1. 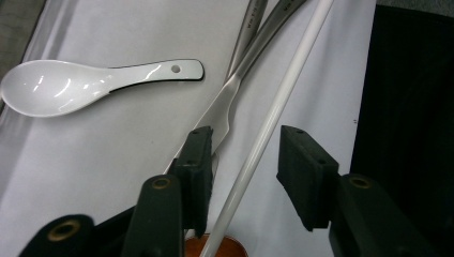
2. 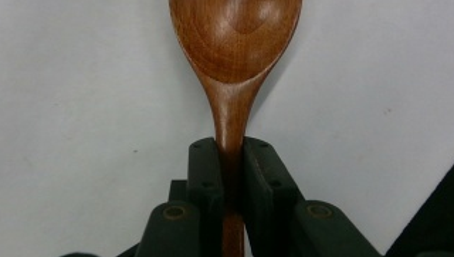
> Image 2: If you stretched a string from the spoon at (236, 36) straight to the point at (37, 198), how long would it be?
roughly 94 mm
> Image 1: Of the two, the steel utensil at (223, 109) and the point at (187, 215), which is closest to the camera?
The point at (187, 215) is closer to the camera.
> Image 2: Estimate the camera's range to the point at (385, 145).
About 126 mm.
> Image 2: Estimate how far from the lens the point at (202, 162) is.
It's about 86 mm away.
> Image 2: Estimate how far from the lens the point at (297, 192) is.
Maybe 75 mm.
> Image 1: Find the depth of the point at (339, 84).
Roughly 174 mm from the viewpoint.
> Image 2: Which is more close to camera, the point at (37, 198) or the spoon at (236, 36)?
The spoon at (236, 36) is closest.
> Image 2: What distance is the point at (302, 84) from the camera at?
It's about 121 mm away.
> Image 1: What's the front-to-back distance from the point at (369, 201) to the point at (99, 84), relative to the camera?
The point at (99, 84) is 106 mm farther back.
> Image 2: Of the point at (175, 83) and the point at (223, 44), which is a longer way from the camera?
Farther: the point at (175, 83)
